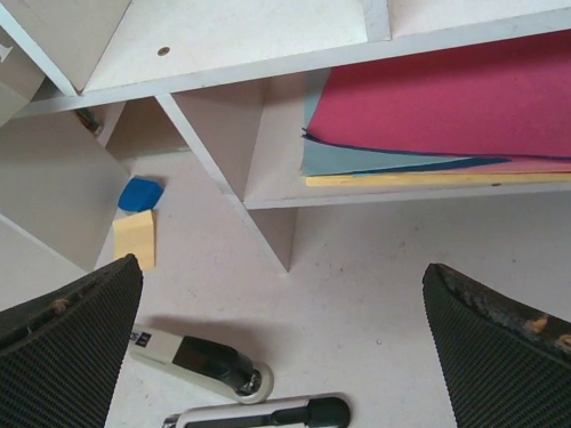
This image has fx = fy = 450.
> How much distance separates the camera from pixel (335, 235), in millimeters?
458 millimeters
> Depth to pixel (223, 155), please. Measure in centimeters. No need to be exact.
33 centimeters
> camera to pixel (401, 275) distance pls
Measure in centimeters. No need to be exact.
41 centimeters
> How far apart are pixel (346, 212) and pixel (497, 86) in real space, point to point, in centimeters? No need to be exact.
19 centimeters
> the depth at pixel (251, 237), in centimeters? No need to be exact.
49 centimeters
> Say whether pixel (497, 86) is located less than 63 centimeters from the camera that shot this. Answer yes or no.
Yes
